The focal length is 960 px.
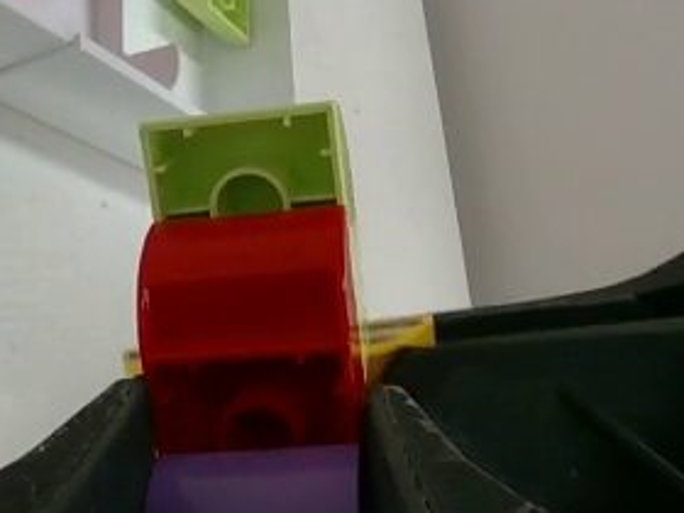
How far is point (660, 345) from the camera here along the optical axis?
18.9 centimetres

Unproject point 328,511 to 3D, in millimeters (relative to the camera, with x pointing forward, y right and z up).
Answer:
(129, -2, -35)

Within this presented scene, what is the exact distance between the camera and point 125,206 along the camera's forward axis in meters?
0.343

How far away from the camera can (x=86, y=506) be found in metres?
0.098

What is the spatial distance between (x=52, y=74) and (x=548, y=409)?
17.4 cm

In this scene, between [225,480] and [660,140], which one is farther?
[660,140]

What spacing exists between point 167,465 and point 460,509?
5.7 centimetres

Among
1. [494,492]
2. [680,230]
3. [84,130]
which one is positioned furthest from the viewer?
[680,230]

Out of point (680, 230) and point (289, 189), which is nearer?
point (289, 189)

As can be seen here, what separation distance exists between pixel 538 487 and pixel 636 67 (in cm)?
59.9

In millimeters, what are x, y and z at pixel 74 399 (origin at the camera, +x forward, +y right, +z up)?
(300, -85, -46)

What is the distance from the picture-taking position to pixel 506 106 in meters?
0.766

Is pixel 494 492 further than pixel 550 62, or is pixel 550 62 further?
pixel 550 62

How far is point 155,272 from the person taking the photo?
0.138 metres

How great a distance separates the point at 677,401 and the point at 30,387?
18.5 centimetres

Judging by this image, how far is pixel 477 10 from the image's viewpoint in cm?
77.8

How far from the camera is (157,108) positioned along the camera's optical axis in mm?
302

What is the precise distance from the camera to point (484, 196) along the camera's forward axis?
77.2cm

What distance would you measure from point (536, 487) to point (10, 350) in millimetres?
164

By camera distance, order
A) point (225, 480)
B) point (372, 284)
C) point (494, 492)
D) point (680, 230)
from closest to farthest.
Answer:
point (494, 492) → point (225, 480) → point (372, 284) → point (680, 230)

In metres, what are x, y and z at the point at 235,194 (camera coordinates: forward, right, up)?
(0.152, -0.017, 0.010)

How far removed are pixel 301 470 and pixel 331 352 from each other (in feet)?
0.056

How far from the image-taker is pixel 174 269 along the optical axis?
13.8 cm
